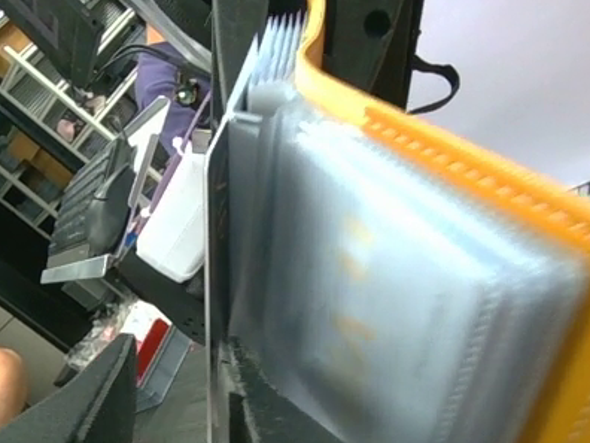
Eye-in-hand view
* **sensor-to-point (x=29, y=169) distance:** 4354 mm.
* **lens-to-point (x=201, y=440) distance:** 2843 mm.
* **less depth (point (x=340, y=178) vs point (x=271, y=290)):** Point (x=340, y=178).
